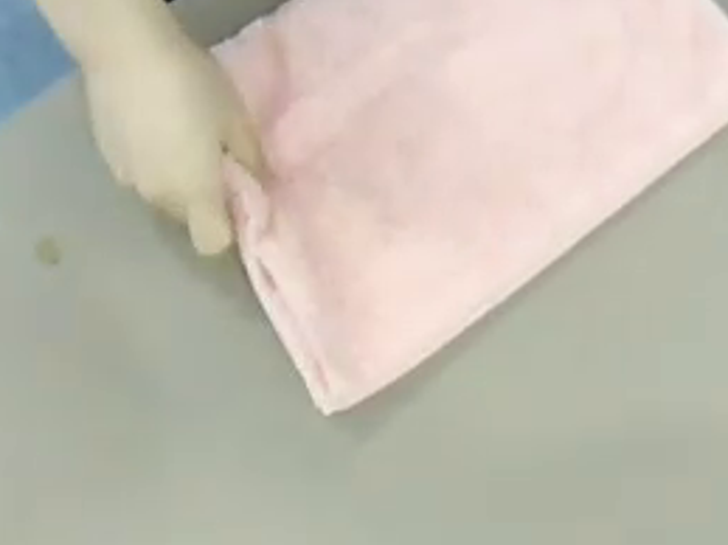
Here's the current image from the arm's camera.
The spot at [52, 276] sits 0.666m from the camera.
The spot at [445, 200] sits 0.674m from the camera.
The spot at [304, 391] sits 0.660m from the camera.
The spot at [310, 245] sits 0.661m from the camera.
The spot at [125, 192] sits 0.683m from the camera.
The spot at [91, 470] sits 0.638m from the camera.
